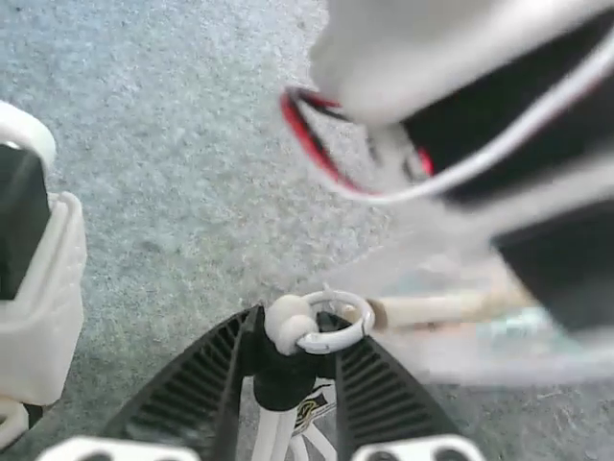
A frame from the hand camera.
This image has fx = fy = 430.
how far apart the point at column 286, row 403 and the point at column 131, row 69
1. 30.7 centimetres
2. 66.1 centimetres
1. 30.7 centimetres
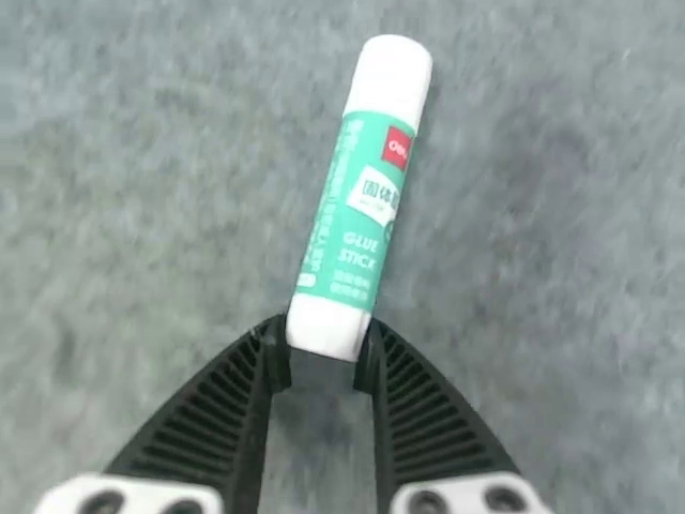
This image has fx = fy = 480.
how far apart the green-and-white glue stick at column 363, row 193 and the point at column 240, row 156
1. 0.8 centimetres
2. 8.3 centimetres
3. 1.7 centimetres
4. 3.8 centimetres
4. 3.8 centimetres
